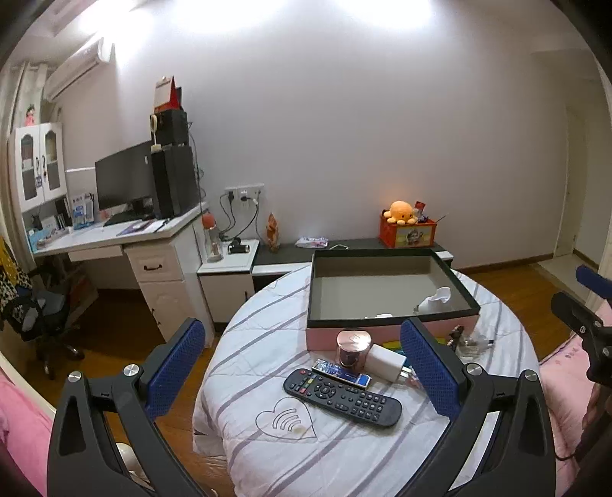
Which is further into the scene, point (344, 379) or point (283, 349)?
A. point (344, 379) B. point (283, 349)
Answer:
B
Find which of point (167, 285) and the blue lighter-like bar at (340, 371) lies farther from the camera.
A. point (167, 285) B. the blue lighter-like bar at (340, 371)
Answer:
A
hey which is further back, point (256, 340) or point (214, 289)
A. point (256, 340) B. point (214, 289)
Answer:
B
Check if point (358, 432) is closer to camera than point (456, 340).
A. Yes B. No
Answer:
A
